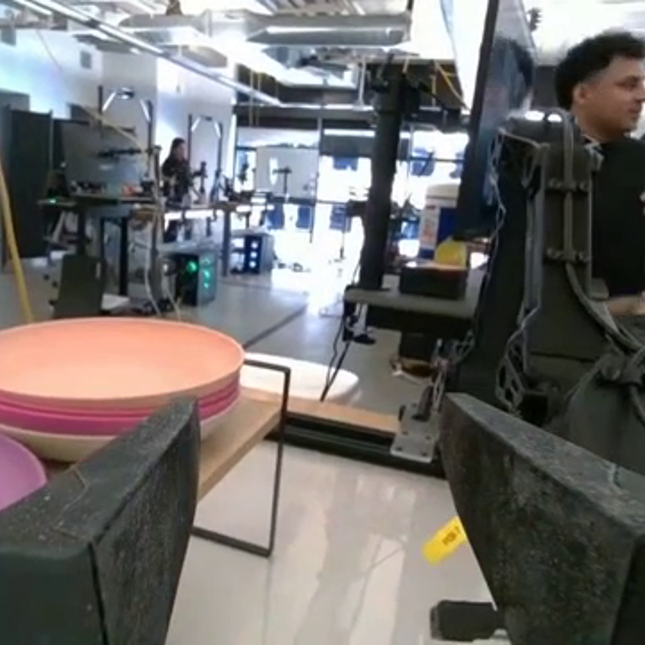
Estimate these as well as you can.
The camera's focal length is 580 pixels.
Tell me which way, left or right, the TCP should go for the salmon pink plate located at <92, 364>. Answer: Left
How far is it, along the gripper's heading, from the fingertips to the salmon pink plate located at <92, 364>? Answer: Approx. 0.319 metres
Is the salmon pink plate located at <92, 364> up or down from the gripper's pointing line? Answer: Down
